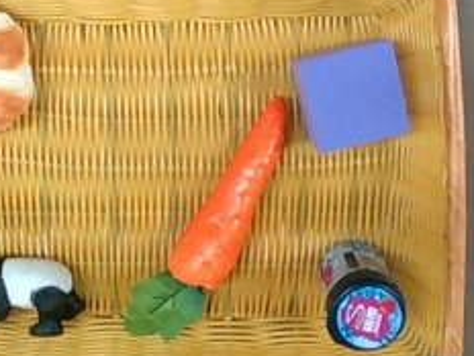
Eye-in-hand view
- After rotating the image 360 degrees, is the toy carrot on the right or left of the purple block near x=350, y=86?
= left
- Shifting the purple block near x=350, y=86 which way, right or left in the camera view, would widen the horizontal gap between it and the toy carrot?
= right
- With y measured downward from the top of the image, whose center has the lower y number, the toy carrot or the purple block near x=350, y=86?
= the purple block
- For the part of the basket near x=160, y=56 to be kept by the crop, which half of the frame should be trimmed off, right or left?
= right
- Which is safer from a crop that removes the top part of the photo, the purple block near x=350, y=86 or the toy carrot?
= the toy carrot
